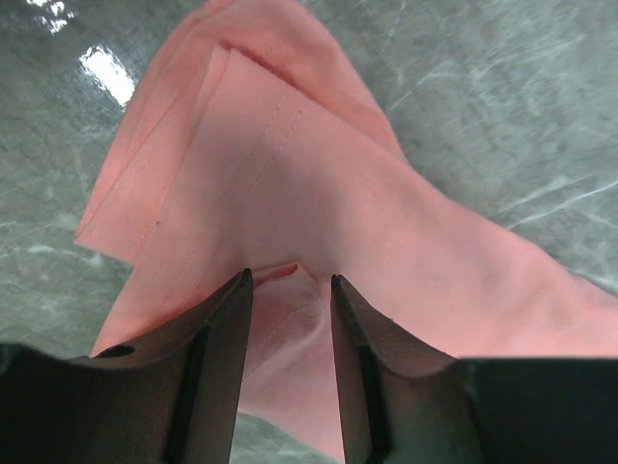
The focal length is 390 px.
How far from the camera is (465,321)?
186 mm

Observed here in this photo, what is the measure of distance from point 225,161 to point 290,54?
4.0 cm

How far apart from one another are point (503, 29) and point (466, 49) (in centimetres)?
1.5

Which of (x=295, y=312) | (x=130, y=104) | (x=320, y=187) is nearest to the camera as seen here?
(x=130, y=104)

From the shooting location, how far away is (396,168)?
145 millimetres

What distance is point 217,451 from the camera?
95 mm

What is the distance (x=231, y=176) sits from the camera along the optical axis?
13.5cm

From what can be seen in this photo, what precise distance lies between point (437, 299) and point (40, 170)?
0.540 ft

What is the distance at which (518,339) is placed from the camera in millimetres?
199

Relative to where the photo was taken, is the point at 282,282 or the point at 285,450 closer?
the point at 282,282

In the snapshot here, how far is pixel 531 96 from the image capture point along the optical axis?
0.490ft

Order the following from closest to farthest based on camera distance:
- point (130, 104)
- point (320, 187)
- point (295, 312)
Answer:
point (130, 104), point (320, 187), point (295, 312)

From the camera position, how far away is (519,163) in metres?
0.163

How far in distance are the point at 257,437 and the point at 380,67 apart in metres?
0.199

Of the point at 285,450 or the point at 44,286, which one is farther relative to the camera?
the point at 285,450

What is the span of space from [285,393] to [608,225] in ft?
0.588

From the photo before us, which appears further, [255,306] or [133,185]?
[255,306]

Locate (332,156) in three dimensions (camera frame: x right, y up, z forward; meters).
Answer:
(0.008, 0.027, 0.138)

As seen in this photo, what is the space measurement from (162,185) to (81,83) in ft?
0.126

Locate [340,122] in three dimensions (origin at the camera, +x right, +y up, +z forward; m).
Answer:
(0.011, 0.038, 0.133)

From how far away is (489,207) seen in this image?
171 mm

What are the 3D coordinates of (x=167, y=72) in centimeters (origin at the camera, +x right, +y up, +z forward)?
(-4.3, 4.9, 11.8)

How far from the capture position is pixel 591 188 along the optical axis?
17.8 cm
